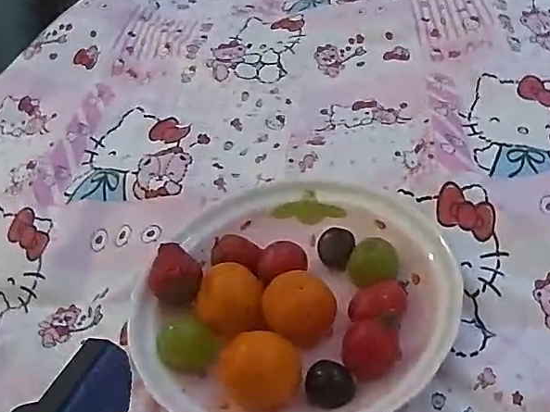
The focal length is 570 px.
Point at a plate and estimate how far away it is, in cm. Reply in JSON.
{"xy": [312, 207], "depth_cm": 39.6}
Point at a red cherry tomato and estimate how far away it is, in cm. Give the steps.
Pixel: (378, 300)
Edges: (350, 302), (407, 298)
Size in pixels = sqrt((407 - 350)**2 + (302 - 298)**2) = 57 px
Physical size ~ 3.3 cm
Depth = focal length * physical size / size in pixels = 570 * 3.3 / 57 = 33.0 cm
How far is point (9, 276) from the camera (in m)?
0.36
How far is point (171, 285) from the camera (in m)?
0.33
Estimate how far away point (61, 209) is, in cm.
40.2
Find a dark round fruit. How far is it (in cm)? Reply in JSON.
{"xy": [326, 383], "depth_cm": 28.9}
